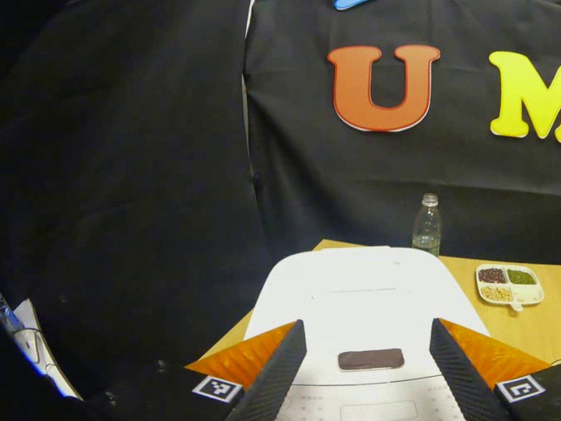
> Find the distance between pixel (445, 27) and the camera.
45.7 centimeters.
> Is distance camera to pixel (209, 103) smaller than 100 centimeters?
Yes.
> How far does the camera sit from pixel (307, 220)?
86.5 centimeters.
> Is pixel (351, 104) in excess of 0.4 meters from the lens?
Yes.
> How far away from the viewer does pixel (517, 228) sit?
51.8 centimeters.
